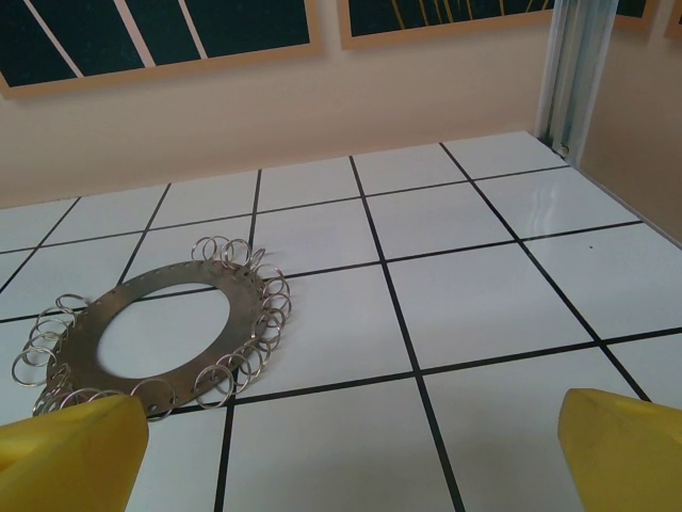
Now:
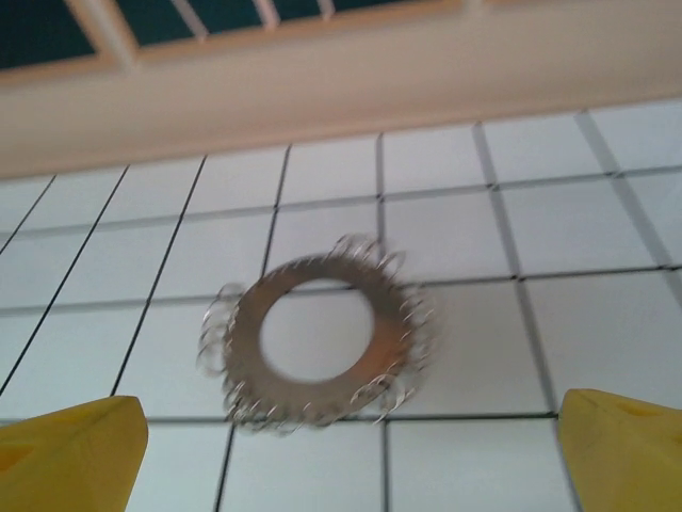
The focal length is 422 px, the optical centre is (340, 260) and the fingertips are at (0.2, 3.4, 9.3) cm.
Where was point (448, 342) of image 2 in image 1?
[305, 324]
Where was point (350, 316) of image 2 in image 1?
[205, 312]
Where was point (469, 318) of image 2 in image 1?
[329, 299]
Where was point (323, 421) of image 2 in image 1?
[155, 412]
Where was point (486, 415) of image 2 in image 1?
[342, 384]
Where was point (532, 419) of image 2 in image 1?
[393, 381]
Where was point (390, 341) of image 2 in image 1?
[243, 329]
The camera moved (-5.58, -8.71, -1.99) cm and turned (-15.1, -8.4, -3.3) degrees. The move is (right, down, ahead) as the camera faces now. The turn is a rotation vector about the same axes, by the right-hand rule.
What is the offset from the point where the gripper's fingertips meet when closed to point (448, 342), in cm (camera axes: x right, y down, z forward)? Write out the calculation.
In image 1: (305, 324)
Lens distortion: small
With the camera's turn undone = (305, 324) rotated by (15.1, 8.4, 3.3) degrees = (367, 212)
Parallax in y = 212 - 342 = -130 px
Pixels from centre = 212 - 260 = -48 px
Depth = (focal length × move down - pixels from centre × move ahead) / parallax = (422 × (-8.71) - (-48) × (-1.99)) / (-130) = (-3675.62 - 95.52) / (-130) = -3771.14 / (-130) = 29.0 cm
Right of the camera = (x - centre x) × depth / focal length = (448 - 340) × 29.0 / 422 = 7.4 cm
Down from the camera = (y - centre y) × depth / focal length = (342 - 260) × 29.0 / 422 = 5.6 cm
From the fingertips = (right, down, depth) - fingertips = (7.4, 5.6, 29.0) - (0.2, 3.4, 9.3) = (7.2, 2.2, 19.7) cm
Would the fingertips close on that exact spot? no
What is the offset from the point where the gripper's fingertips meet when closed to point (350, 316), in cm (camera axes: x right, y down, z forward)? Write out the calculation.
In image 1: (205, 312)
Lens distortion: small
With the camera's turn undone = (205, 312) rotated by (15.1, 8.4, 3.3) degrees = (271, 194)
Parallax in y = 194 - 316 = -122 px
Pixels from centre = 194 - 260 = -66 px
Depth = (focal length × move down - pixels from centre × move ahead) / parallax = (422 × (-8.71) - (-66) × (-1.99)) / (-122) = (-3675.62 - 131.34) / (-122) = -3806.96 / (-122) = 31.2 cm
Right of the camera = (x - centre x) × depth / focal length = (350 - 340) × 31.2 / 422 = 0.7 cm
Down from the camera = (y - centre y) × depth / focal length = (316 - 260) × 31.2 / 422 = 4.1 cm
From the fingertips = (right, down, depth) - fingertips = (0.7, 4.1, 31.2) - (0.2, 3.4, 9.3) = (0.5, 0.7, 21.9) cm
Would the fingertips close on that exact spot? no
